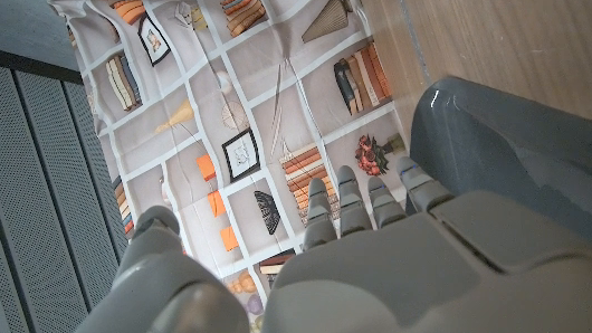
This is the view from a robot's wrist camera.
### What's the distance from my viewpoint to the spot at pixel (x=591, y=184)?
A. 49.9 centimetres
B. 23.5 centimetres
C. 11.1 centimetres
C

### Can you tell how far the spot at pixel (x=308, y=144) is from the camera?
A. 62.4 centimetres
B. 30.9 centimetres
A

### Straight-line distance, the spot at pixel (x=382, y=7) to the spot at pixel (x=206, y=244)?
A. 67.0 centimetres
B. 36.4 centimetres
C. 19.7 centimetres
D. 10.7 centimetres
A

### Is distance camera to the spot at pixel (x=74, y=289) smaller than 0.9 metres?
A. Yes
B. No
B

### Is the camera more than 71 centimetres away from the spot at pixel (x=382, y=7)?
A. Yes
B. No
B

